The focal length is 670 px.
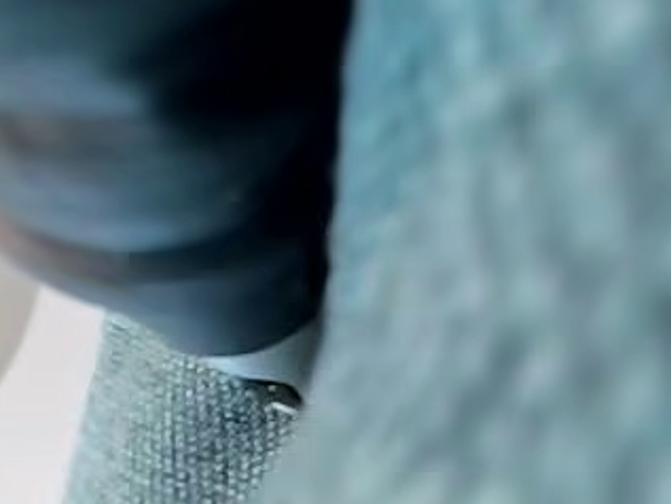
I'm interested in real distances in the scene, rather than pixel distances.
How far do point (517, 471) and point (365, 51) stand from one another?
0.121 ft

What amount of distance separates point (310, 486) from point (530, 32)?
4.0 centimetres

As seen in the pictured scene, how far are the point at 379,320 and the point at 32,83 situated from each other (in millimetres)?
33

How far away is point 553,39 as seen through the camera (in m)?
0.05

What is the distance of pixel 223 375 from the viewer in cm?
8.5

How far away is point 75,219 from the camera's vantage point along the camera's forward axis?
6.4 cm

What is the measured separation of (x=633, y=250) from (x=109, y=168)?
0.04m

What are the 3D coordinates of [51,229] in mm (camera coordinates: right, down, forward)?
(-26, -2, 65)

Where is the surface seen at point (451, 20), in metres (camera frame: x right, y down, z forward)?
(0.009, -0.018, 0.055)

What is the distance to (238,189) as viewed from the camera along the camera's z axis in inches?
2.44

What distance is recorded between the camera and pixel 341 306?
0.06 meters

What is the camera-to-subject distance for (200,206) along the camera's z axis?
62mm

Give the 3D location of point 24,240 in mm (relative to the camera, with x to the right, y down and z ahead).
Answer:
(-30, -1, 67)

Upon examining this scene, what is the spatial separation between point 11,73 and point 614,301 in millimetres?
48

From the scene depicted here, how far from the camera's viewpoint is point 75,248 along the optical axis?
0.222ft

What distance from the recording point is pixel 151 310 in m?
0.07

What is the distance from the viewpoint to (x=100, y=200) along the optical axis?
61 millimetres
